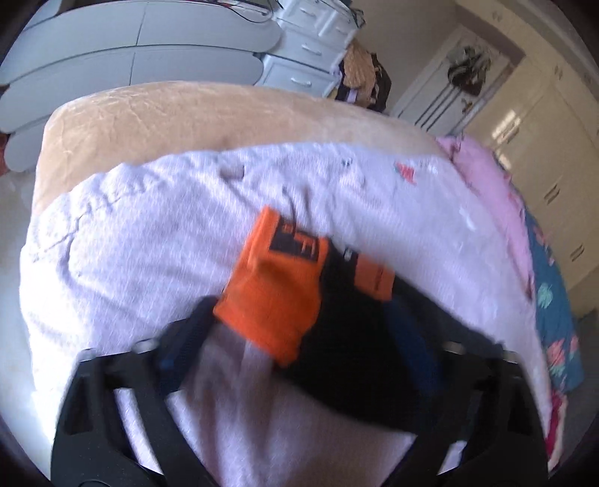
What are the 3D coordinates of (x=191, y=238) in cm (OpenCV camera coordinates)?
(-6.5, 0.0, 12.8)

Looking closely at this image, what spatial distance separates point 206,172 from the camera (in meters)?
0.157

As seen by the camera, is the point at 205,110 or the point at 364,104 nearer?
the point at 205,110

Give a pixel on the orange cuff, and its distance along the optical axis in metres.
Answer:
(273,284), 0.123 metres

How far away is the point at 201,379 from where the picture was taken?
0.093 m

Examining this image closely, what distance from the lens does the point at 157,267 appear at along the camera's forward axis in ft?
0.363

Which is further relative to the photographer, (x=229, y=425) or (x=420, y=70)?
(x=420, y=70)

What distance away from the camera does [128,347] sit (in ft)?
0.269

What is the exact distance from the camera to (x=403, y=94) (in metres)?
2.529

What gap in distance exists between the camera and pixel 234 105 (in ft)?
0.874

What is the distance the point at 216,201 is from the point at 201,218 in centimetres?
1.7

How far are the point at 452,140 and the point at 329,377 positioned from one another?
133.5 cm

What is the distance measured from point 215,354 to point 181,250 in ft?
0.203

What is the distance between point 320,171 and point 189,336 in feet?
0.612

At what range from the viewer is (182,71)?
2.057 ft

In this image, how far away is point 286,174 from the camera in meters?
0.186

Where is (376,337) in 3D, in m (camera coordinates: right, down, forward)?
(0.053, 0.069, 0.144)

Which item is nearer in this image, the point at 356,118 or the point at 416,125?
the point at 356,118
